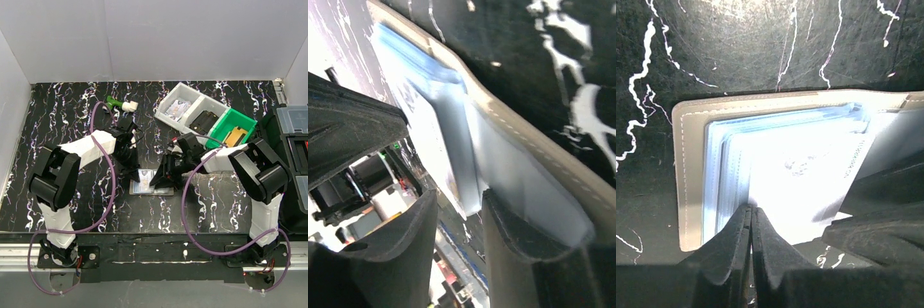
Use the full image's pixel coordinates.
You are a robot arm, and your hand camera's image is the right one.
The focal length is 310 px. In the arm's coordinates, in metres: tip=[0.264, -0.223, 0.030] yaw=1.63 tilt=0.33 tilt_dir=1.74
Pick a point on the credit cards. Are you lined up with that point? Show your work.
Credit cards: pixel (800, 172)
Where the gripper would land: (740, 188)
Offset right in the image ~ 0.023 m
Offset up in the image ~ 0.023 m
Image right, in the arm's axes = (cos(yaw), sin(yaw)) = (cos(1.63), sin(1.63)) = (-0.059, 0.998)
Image up, in the arm's axes = (-sin(yaw), cos(yaw)) = (-0.998, -0.059)
Move = offset right * image right + offset up * image up = 0.023 * (-0.059, 0.998) + 0.023 * (-0.998, -0.059) = (-0.024, 0.022) m
Target = tip + move = (0.264, -0.223) + (-0.024, 0.022) = (0.240, -0.201) m
Length of the move = sqrt((-0.024)**2 + 0.022**2) = 0.033 m
Lined up (within 0.02 m)? 0.033 >= 0.02, so no
